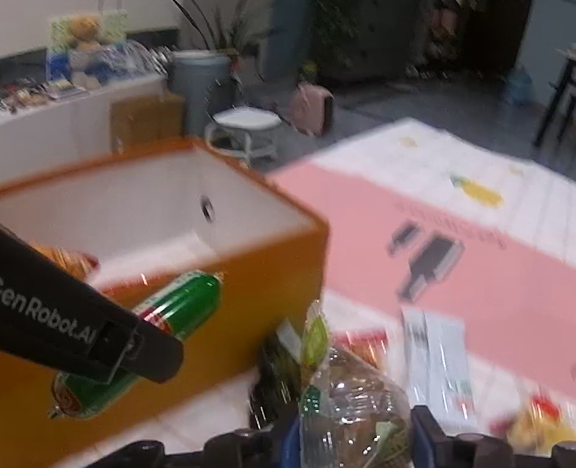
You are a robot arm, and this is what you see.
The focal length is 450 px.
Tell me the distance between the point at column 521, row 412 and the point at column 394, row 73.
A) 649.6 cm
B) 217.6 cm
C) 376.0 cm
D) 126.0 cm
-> C) 376.0 cm
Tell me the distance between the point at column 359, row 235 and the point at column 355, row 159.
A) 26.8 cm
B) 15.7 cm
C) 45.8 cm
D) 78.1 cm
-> A) 26.8 cm
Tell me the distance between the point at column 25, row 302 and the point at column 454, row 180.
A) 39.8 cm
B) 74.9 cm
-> B) 74.9 cm
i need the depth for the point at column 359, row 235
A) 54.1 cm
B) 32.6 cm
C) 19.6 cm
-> A) 54.1 cm
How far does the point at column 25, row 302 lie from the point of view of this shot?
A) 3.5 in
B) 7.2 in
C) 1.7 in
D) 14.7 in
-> A) 3.5 in
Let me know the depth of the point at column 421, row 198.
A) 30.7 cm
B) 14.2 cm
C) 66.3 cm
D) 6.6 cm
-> C) 66.3 cm
